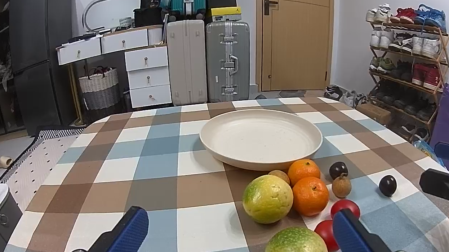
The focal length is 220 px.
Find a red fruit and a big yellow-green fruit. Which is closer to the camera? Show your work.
Red fruit: pixel (323, 228), depth ≈ 20.6 cm
Big yellow-green fruit: pixel (267, 199), depth ≈ 22.9 cm
Compare the depths: 20.6 < 22.9
Closer to the camera: red fruit
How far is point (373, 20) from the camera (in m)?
1.490
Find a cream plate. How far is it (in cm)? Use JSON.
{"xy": [247, 139], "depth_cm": 43.7}
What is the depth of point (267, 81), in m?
2.607
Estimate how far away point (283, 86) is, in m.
2.672
